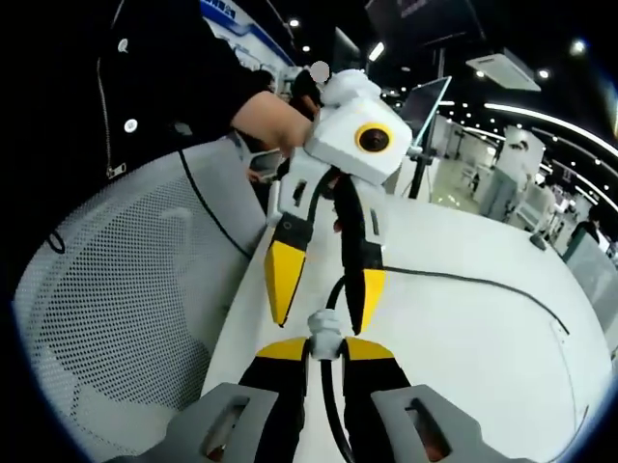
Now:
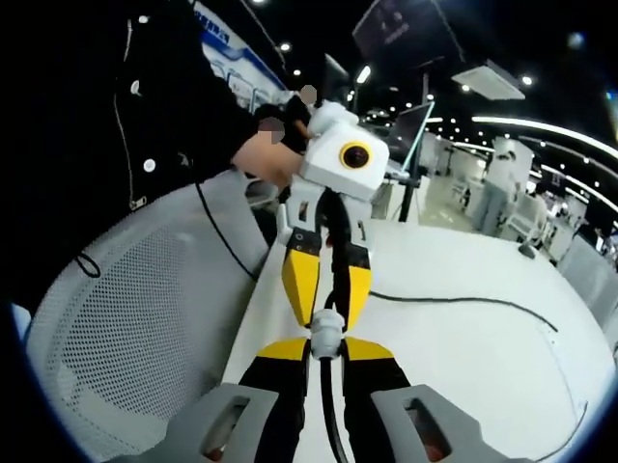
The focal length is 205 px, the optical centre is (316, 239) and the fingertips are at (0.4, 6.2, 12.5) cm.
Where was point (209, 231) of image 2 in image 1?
[194, 205]
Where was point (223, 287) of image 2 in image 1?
[212, 266]
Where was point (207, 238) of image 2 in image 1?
[192, 212]
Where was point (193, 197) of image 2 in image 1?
[177, 167]
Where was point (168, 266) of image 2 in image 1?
[149, 243]
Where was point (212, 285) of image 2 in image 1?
[200, 264]
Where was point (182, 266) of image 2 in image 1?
[168, 242]
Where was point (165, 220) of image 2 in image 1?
[146, 192]
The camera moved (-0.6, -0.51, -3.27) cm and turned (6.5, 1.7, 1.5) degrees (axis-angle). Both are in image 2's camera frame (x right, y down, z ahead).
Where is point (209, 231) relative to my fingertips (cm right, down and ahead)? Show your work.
Same point in image 1: (194, 205)
Lens distortion: too large to triangulate
Depth ~ 25.1 cm
Right of the camera ~ -14.5 cm
Down from the camera ~ -1.0 cm
From the fingertips = (right, down, depth) - fingertips = (-14.5, -1.0, 25.1) - (0.4, 6.2, 12.5) = (-14.9, -7.2, 12.6) cm
If I closed now, would that point be between the fingertips? no
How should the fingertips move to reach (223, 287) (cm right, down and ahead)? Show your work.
Same point in image 1: (212, 266)
Lens distortion: small
Without the rotation = (212, 266) rotated by (-6.5, -1.7, -1.5) degrees = (203, 294)
Disparity in x = 203 - 223 = -20 px
Pixels from centre = 203 - 316 = -113 px
Depth = (focal length * move right - pixels from centre * move ahead) / disparity = (205 * (-0.6) - (-113) * (-3.27)) / (-20) = (-123 - 369.51) / (-20) = -492.51 / (-20) = 24.6 cm
Right of the camera ~ -12.2 cm
Down from the camera ~ 6.4 cm
From the fingertips = (right, down, depth) - fingertips = (-12.2, 6.4, 24.6) - (0.4, 6.2, 12.5) = (-12.6, 0.2, 12.1) cm
If I closed now, would that point be between the fingertips? no
